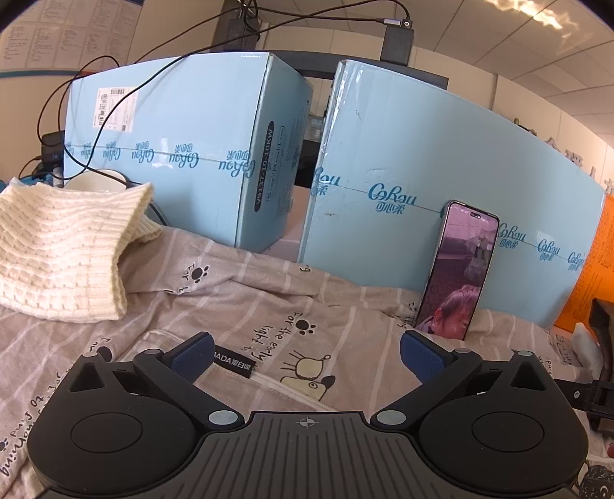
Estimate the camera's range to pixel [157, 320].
Roughly 22.8cm.
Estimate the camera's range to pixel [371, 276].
Roughly 33.6cm.
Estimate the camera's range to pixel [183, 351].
Roughly 10.2cm.
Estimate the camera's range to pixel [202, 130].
Roughly 31.1cm.
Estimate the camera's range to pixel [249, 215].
Roughly 35.4cm.
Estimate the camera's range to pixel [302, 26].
Roughly 309.7cm.
